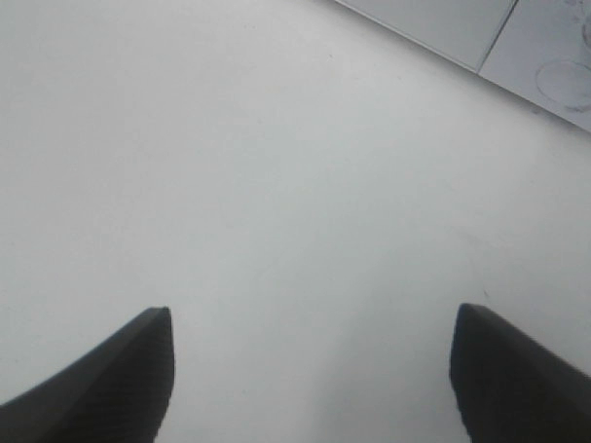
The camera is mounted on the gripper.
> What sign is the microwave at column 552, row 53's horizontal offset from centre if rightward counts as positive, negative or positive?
positive
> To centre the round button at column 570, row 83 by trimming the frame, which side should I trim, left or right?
left
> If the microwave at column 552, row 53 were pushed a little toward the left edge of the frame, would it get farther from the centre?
no
